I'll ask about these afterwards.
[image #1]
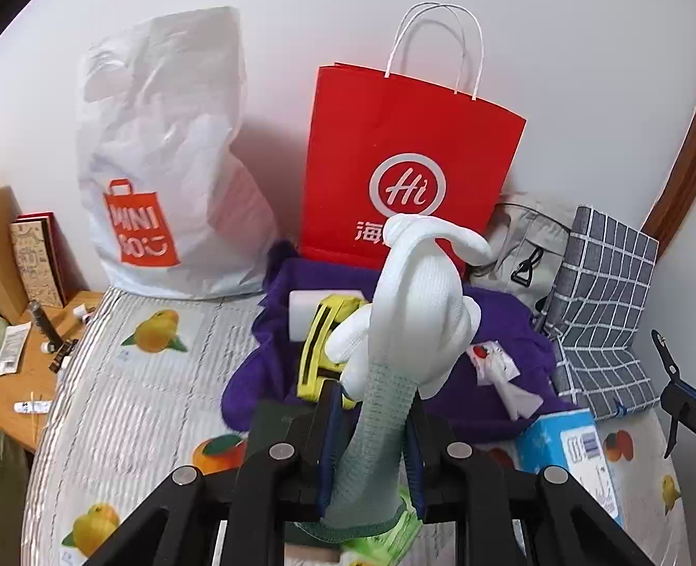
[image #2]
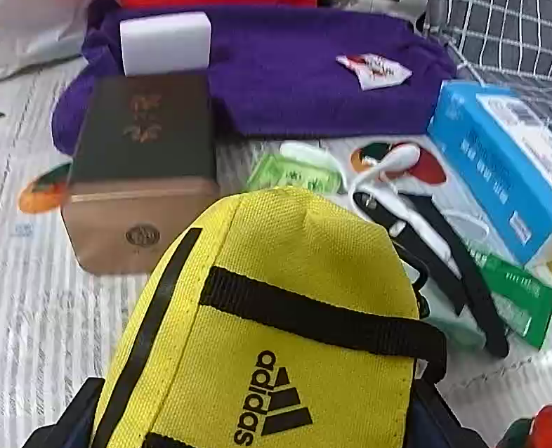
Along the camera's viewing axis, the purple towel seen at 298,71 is forty-one centimetres out.
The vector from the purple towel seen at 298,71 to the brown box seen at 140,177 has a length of twenty-six centimetres.
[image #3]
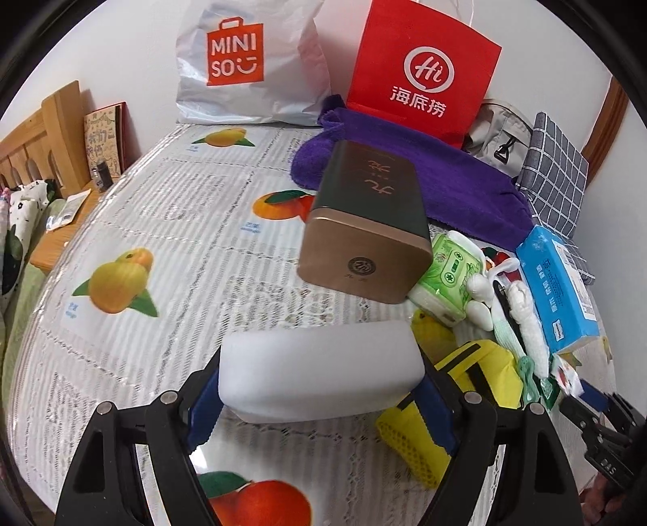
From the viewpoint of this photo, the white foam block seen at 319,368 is nine centimetres away.
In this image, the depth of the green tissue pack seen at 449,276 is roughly eighteen centimetres.
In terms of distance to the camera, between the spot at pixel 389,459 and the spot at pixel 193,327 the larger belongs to the spot at pixel 193,327.
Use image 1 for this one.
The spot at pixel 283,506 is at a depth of six centimetres.
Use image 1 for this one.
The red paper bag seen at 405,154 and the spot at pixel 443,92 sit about eight centimetres from each other.
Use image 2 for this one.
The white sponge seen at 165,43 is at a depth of thirty-six centimetres.
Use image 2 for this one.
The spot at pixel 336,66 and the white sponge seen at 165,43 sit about seventeen centimetres from each other.
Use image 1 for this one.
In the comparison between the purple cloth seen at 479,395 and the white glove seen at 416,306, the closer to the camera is the white glove.
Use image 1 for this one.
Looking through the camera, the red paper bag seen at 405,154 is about thirty-two centimetres away.
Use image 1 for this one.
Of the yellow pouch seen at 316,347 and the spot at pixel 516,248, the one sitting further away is the spot at pixel 516,248.
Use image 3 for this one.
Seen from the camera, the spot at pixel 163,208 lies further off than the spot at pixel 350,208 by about six centimetres.
